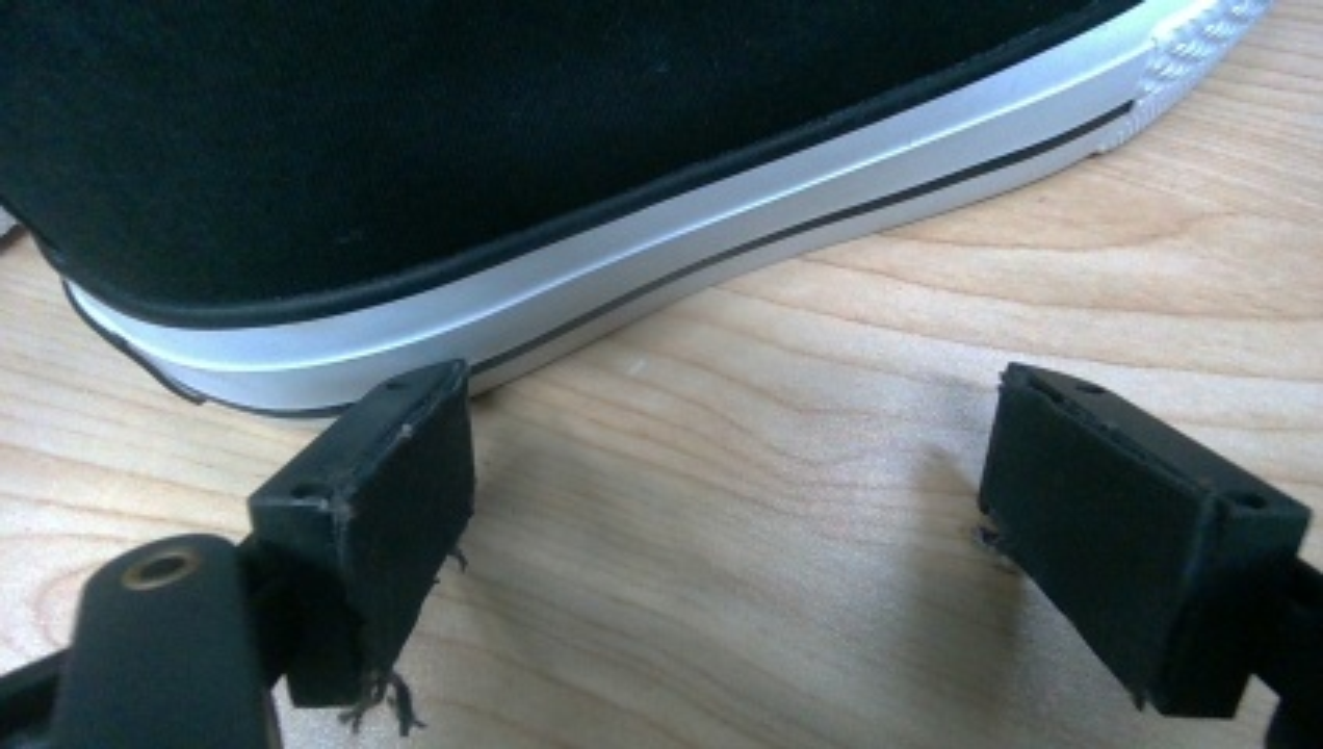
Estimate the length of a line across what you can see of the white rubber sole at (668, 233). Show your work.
Real size ≈ 17.3 cm
Opposite edges: (155, 370), (1178, 98)
Size in pixels = √((1178 - 155)² + (370 - 98)²) = 1059 px
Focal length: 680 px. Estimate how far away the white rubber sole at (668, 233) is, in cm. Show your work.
Depth = focal length × real size / size in pixels = 680 × 17.3 / 1059 = 11.1 cm
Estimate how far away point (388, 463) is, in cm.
6.6
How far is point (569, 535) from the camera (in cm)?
10.0
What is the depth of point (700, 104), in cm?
8.7
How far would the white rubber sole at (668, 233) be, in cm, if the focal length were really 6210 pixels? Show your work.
Depth = focal length × real size / size in pixels = 6210 × 17.3 / 1059 = 101.4 cm
